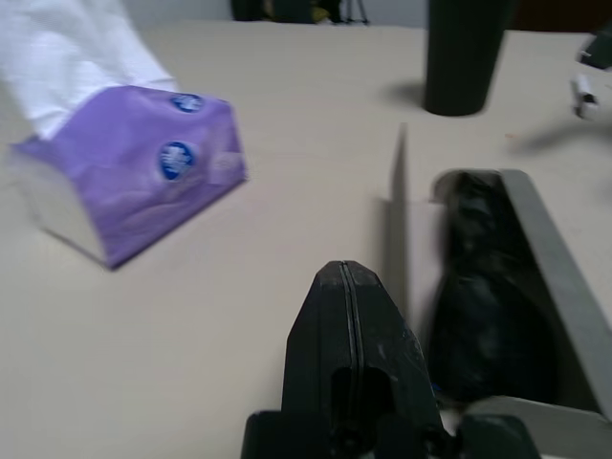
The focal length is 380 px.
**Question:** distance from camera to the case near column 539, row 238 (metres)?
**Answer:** about 0.169 m

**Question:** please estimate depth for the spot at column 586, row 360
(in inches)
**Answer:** about 4.9 in

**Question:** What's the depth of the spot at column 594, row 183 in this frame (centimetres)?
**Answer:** about 24.7 cm

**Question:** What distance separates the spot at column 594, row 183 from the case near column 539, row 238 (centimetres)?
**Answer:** about 12.1 cm

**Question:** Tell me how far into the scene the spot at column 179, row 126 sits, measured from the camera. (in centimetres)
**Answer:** about 23.0 cm

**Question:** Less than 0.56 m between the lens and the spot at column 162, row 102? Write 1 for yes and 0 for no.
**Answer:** 1

